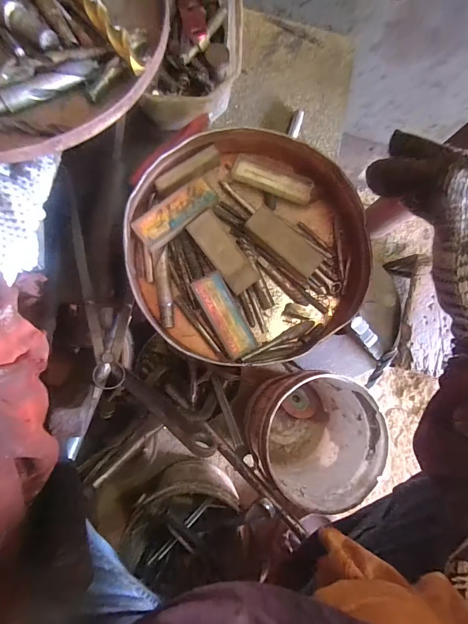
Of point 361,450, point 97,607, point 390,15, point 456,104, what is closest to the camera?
point 97,607

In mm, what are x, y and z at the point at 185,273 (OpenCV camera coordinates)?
(-43, -35, 302)

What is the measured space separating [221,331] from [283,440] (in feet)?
1.469

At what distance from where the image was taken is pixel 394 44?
41.5 cm

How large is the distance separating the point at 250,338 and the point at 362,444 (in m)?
0.393

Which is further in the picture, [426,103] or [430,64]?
[426,103]

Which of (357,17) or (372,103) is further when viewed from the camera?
(372,103)

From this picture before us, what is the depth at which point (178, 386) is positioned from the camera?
650 millimetres

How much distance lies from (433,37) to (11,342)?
536 millimetres

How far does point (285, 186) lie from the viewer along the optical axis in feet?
1.052

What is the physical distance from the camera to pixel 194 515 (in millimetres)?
566

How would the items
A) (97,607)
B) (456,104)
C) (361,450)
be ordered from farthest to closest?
1. (361,450)
2. (456,104)
3. (97,607)

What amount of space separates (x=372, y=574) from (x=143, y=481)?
0.424 metres

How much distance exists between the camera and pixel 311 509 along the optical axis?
1.568 feet

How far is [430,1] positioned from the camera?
1.194 feet

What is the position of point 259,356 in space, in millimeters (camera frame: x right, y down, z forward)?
(23, 39, 297)

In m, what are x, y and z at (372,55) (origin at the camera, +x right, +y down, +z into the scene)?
(0.180, -0.334, 0.436)

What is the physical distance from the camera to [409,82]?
17.72 inches

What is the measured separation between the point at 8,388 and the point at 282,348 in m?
0.207

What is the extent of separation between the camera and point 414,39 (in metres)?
0.402

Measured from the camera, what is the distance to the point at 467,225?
0.212 metres

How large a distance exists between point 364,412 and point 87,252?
0.481 meters

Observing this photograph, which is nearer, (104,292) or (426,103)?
(104,292)
